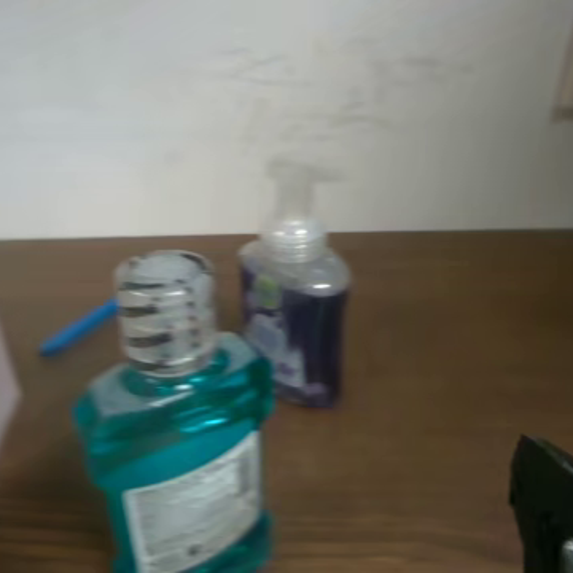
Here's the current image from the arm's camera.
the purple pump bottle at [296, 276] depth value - 12.4 inches.
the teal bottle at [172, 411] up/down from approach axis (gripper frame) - 1.6 inches down.
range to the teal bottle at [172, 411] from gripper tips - 3.2 inches.
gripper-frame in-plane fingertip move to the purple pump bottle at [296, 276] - 1.6 inches to the right, then 2.2 inches down.
